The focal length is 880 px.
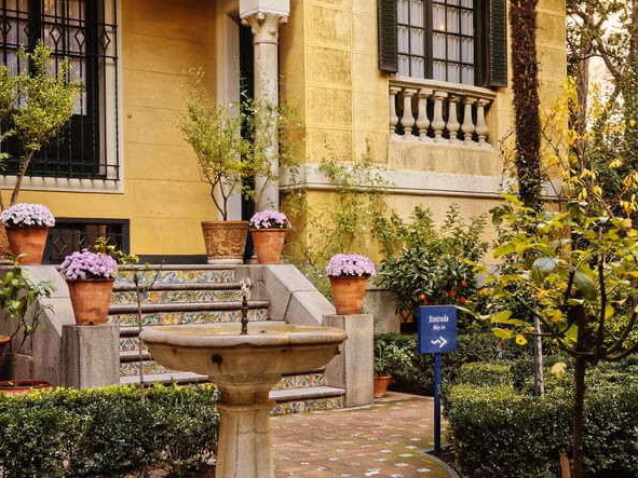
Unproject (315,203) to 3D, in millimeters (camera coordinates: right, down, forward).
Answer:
(-40, -491, 12215)

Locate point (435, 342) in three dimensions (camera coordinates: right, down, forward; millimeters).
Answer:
(1046, 929, 7865)

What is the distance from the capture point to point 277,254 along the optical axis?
11468 millimetres

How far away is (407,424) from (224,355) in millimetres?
5553

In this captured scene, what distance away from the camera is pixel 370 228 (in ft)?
41.2

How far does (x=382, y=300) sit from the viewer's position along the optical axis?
40.1ft

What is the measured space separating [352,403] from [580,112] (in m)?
4.51

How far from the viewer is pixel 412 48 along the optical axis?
1366cm

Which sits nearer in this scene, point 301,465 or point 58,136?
point 301,465

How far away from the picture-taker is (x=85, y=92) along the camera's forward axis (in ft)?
43.3

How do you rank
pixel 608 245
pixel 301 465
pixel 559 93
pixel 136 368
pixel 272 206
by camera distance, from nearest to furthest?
pixel 608 245
pixel 301 465
pixel 136 368
pixel 272 206
pixel 559 93

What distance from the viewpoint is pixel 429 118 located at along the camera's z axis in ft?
46.2

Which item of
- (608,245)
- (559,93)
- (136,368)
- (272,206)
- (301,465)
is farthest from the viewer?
(559,93)

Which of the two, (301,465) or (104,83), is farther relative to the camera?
(104,83)

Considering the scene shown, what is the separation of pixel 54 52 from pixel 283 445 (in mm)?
7754

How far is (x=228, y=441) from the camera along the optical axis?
4.22m

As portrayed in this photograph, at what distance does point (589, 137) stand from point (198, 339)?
7.16 m

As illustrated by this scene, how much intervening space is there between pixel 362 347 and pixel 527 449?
411cm

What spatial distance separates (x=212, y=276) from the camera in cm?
1133

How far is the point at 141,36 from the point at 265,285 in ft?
16.4

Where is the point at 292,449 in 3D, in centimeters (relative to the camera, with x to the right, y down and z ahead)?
(-24, 189, 794)

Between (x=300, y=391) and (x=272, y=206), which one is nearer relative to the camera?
(x=300, y=391)

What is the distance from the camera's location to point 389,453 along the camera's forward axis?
7.78 m
